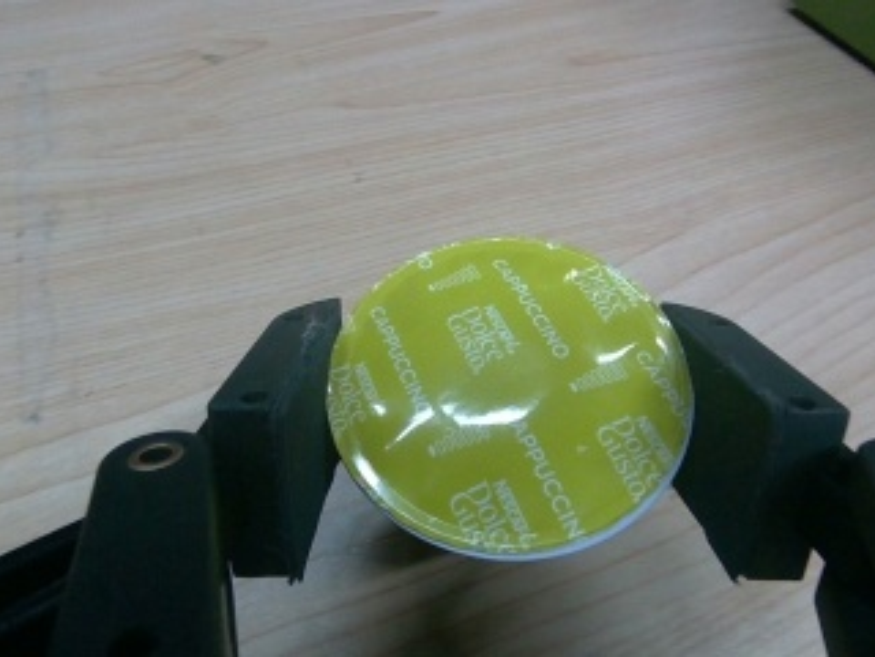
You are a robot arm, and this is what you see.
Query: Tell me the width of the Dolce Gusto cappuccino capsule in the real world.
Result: 4.8 cm
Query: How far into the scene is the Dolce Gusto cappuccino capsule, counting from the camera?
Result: 7.5 cm
